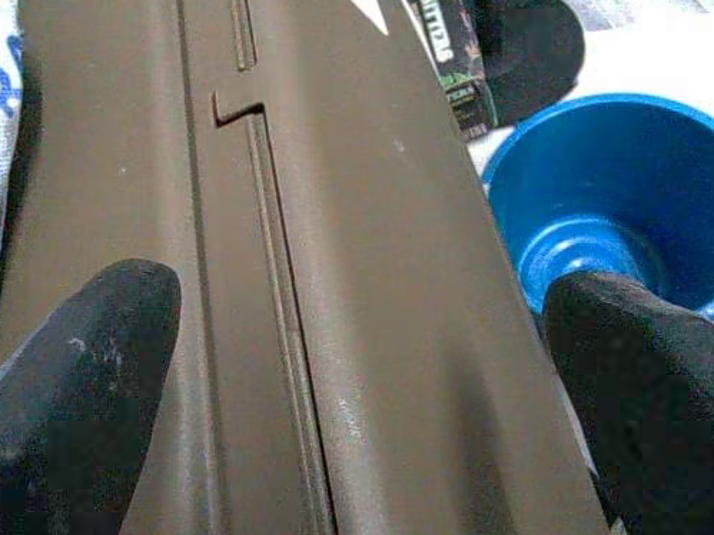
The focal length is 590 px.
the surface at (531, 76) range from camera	35.9 in
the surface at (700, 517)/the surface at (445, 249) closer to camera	The surface at (700, 517)
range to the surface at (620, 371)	3.2 in
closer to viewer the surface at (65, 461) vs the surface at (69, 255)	The surface at (65, 461)
